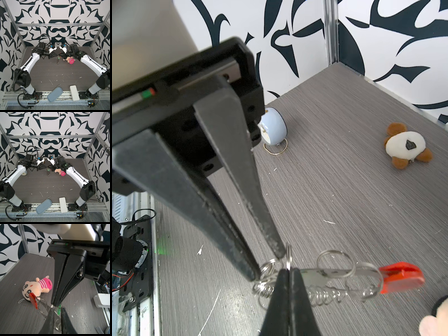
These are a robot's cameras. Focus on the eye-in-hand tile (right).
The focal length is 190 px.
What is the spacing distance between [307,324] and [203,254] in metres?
0.43

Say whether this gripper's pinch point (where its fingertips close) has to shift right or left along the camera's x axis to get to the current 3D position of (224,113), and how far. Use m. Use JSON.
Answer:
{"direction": "left", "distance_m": 0.031}

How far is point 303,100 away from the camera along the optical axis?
1.986 feet

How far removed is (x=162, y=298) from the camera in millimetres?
400

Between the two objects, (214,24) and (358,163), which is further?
(214,24)

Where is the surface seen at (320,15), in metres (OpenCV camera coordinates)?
(0.133, -0.465, 0.609)

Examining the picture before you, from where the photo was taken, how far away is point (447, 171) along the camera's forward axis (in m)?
0.36

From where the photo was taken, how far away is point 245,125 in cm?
9.4

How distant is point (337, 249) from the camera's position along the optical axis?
0.35 meters

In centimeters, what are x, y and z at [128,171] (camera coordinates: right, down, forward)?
(-6.2, 0.1, 8.2)

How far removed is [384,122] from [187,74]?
0.49 meters

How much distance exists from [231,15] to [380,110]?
1.527 feet

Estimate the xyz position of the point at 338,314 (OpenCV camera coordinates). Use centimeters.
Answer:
(9.5, 22.2, 29.5)

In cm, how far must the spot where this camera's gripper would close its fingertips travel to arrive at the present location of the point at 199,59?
11.2

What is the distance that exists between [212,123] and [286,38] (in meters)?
0.64

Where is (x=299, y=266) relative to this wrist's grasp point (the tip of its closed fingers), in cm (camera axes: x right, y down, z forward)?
(3.2, 12.3, 25.8)

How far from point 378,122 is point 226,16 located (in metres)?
0.48

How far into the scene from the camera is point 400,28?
0.44 metres

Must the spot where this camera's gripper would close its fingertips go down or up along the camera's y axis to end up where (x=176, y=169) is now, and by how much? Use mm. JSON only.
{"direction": "up", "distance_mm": 51}

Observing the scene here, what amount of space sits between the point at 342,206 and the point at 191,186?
351mm

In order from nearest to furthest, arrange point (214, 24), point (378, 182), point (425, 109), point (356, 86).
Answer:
point (378, 182)
point (425, 109)
point (214, 24)
point (356, 86)

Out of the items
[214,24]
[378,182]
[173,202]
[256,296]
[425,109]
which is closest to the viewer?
[173,202]

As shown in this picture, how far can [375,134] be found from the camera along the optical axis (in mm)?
455

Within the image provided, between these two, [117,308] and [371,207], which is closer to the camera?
[371,207]

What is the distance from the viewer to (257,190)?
92 mm

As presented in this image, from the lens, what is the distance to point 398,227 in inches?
13.11

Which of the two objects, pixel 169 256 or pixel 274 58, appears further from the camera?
pixel 274 58
